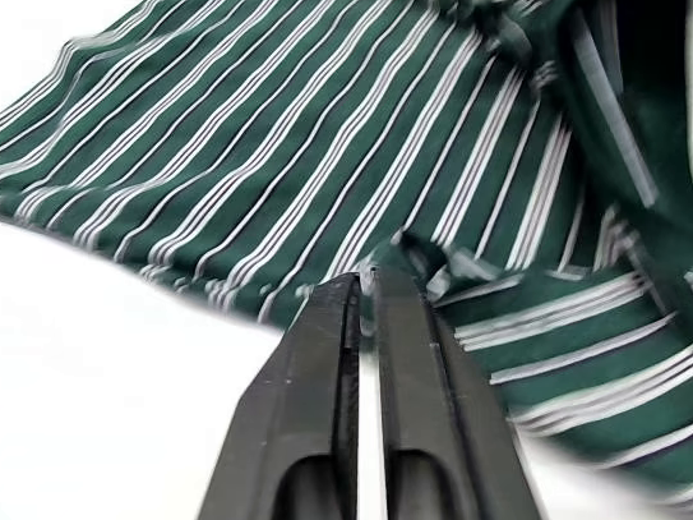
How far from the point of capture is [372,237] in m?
0.195

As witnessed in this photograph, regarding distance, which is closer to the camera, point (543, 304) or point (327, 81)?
point (543, 304)

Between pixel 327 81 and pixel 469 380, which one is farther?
pixel 327 81

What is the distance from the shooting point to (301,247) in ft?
0.632

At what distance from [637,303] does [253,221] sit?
17.9 centimetres

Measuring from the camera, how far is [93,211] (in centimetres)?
19.9

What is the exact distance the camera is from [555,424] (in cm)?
14.4

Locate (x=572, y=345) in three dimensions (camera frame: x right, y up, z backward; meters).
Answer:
(0.090, -0.034, -0.155)

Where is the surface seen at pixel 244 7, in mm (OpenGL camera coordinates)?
(-82, 202, -312)

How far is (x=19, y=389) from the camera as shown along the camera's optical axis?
157 mm

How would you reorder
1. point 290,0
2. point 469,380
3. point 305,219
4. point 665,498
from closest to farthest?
point 469,380 < point 665,498 < point 305,219 < point 290,0

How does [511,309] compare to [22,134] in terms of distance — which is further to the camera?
[22,134]

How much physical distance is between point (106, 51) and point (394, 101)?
20.5 cm

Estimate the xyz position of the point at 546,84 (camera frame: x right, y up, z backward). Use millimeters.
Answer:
(123, 107, -242)

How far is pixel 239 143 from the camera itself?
0.231 m

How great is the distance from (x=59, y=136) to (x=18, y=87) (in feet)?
0.187

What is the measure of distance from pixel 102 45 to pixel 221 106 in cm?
10.8

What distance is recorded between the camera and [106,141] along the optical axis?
23.3 centimetres

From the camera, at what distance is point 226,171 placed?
0.218 meters

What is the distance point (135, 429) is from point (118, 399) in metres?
0.016

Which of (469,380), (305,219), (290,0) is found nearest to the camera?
(469,380)

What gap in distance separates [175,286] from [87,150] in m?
0.117

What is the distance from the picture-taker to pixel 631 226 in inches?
7.35
